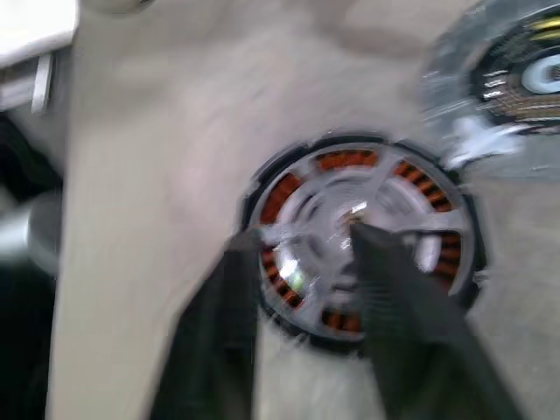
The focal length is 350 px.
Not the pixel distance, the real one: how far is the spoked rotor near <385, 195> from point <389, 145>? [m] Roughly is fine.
0.02
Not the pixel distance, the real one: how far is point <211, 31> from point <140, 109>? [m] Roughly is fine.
0.07
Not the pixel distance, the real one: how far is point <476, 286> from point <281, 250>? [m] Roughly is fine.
0.06
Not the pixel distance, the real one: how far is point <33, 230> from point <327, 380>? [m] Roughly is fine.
0.32
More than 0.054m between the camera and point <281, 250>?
Yes.
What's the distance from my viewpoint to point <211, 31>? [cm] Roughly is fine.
23
